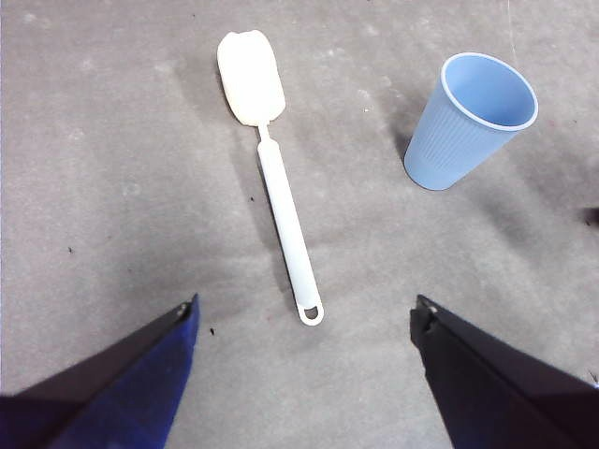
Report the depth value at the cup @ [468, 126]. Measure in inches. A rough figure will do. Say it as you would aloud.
Thirteen inches.

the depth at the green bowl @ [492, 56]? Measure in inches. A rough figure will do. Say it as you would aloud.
Can't see any green bowl.

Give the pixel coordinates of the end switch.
No end switch in view.

